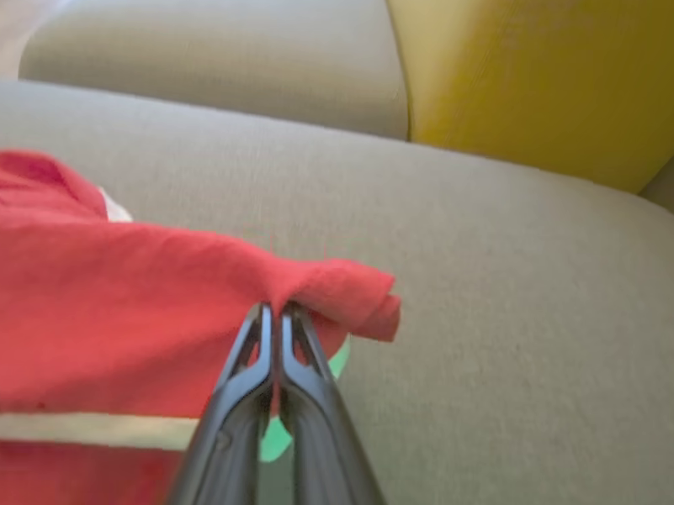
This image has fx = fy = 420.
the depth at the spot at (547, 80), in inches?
20.2 in
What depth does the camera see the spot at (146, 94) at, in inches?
21.0 in
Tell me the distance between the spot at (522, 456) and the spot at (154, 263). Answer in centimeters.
20.2 cm
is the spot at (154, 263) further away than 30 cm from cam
no
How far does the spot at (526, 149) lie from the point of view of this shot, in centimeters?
56.9 cm
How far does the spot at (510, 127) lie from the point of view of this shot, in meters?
0.553 m
